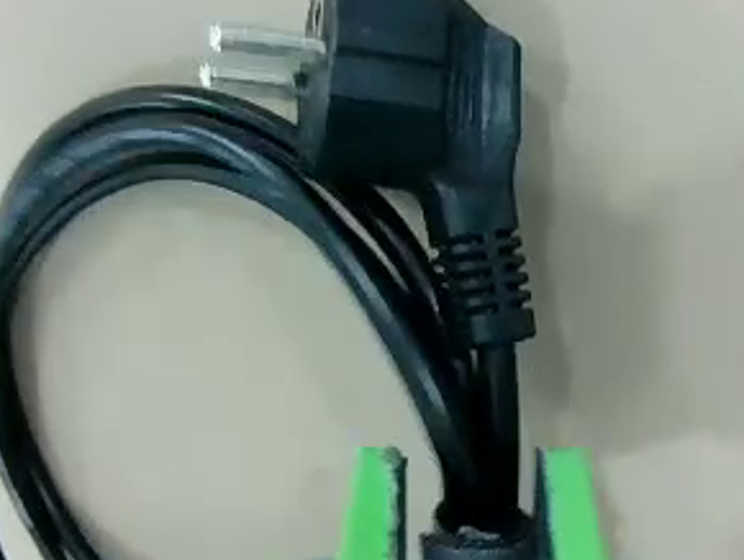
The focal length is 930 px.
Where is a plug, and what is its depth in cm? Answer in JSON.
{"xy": [401, 80], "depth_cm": 14.2}
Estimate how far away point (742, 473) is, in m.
0.17
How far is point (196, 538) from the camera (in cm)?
22.1
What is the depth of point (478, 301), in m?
0.15
